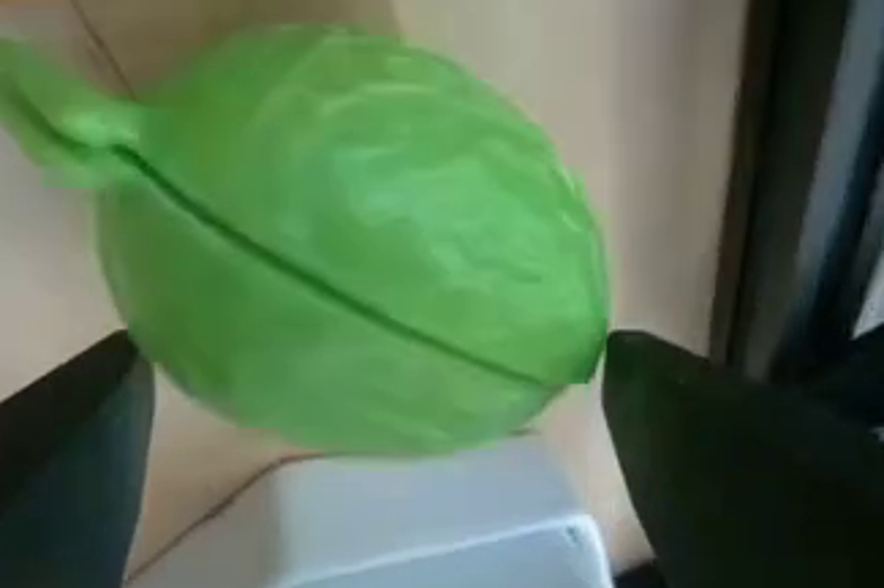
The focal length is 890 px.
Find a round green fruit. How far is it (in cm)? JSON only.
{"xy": [352, 249], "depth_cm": 8.8}
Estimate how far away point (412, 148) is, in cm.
9.0
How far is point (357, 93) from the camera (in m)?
0.091
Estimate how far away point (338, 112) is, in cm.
8.9
